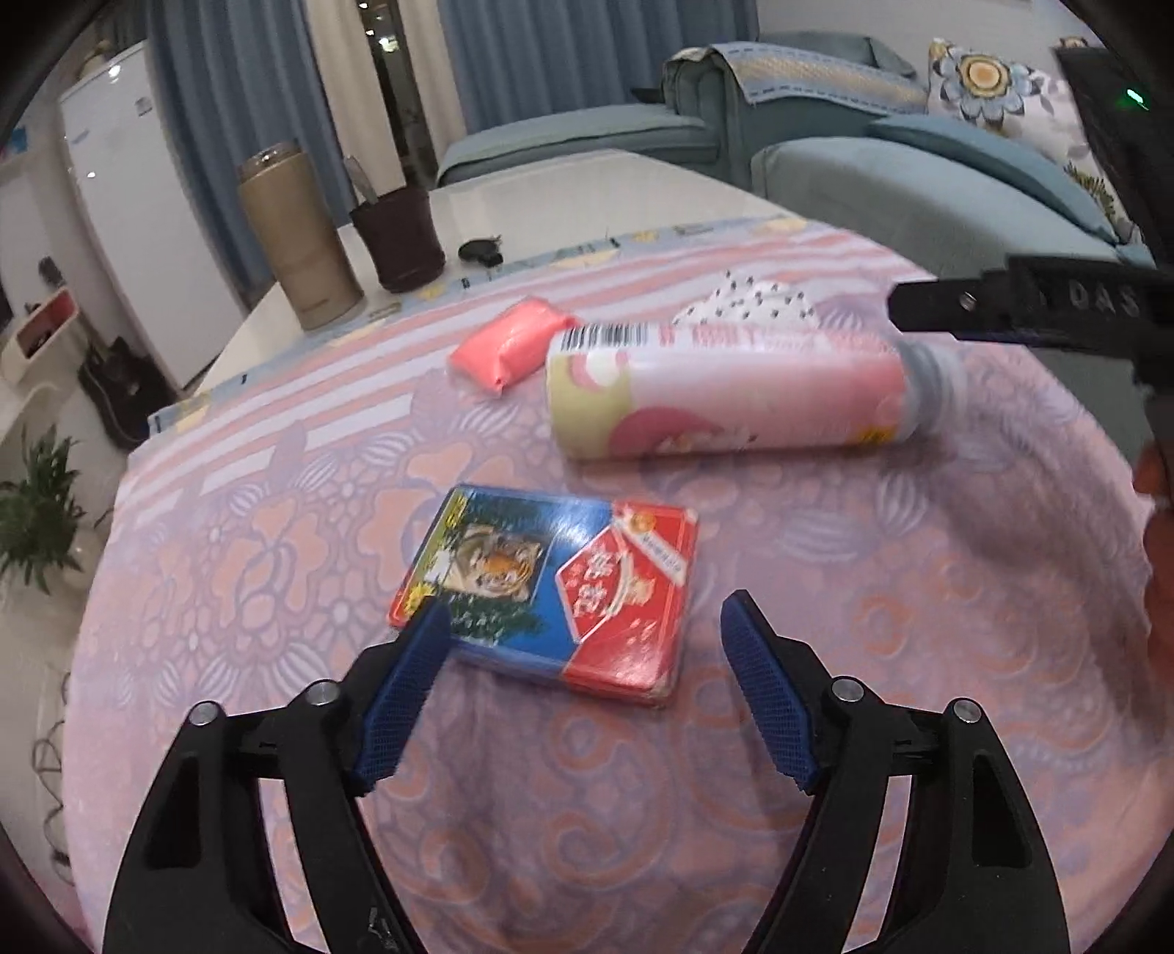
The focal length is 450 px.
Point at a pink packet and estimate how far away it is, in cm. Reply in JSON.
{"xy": [509, 344], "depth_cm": 21.6}
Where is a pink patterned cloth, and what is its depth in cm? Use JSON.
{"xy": [916, 624], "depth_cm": 11.4}
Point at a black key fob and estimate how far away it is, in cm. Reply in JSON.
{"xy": [481, 251], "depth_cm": 37.0}
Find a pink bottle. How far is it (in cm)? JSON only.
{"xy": [726, 392], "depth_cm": 14.2}
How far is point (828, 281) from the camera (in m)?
0.248
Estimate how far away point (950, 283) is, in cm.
10.1
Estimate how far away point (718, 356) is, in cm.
14.2
